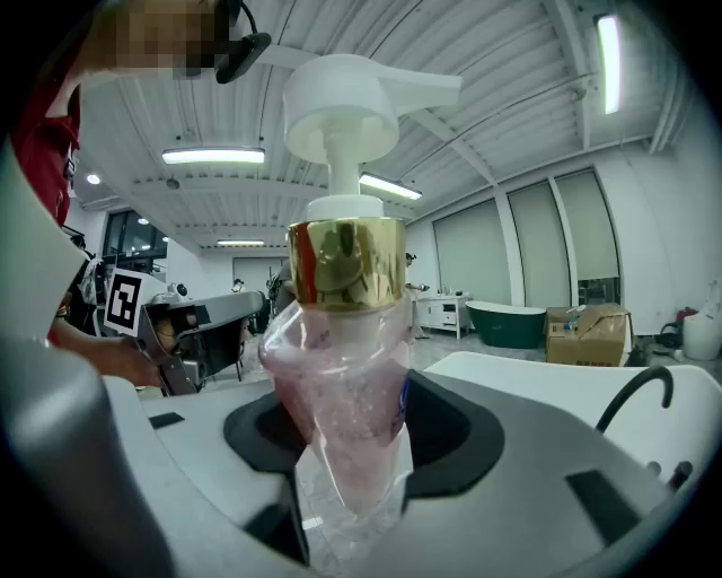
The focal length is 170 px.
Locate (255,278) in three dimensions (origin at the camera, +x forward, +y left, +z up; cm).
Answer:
(473.7, 330.0, 26.6)

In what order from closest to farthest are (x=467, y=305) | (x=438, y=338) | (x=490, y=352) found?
(x=490, y=352) < (x=467, y=305) < (x=438, y=338)

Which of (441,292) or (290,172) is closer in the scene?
(290,172)

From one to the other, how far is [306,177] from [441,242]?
3.296 meters

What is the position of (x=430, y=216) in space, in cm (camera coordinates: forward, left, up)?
(403.5, -173.7, 182.1)

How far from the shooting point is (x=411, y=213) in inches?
158.83

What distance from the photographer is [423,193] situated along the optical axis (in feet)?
10.858

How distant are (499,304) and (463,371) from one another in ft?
8.956

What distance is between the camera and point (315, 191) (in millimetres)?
2799

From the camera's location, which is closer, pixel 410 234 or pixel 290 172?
pixel 290 172

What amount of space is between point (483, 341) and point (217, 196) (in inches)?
218.95

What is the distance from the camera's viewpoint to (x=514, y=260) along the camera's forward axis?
243.6 cm

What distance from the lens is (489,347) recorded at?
2.316m

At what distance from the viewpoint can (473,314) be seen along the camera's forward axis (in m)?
2.538

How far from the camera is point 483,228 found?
2.998m

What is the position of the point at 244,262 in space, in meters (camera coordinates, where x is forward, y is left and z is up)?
(4.580, 3.628, 0.748)

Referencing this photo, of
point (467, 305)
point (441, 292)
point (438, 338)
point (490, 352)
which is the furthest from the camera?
point (441, 292)

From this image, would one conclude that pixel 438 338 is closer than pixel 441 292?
Yes

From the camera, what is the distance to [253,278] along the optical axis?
15.460 feet

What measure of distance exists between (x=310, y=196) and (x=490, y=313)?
3.543 metres

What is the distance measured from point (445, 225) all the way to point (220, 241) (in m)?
6.028

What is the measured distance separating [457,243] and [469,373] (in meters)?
3.385

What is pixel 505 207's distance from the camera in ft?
8.085
